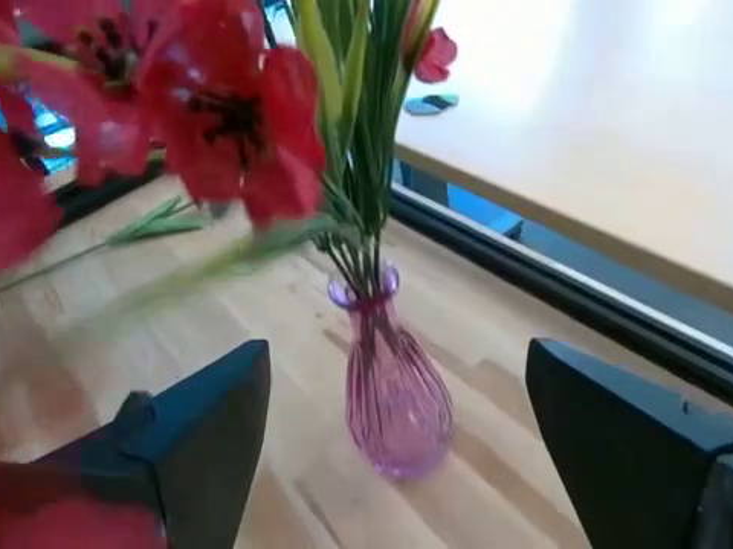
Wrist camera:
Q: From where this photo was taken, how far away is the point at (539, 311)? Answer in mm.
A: 391 millimeters
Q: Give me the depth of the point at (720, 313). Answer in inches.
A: 15.3 inches
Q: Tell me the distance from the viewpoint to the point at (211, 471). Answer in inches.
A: 2.9 inches
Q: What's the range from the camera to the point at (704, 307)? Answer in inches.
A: 15.6 inches
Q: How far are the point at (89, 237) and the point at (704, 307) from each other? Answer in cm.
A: 64.1 centimeters
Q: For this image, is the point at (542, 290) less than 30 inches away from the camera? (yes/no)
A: Yes
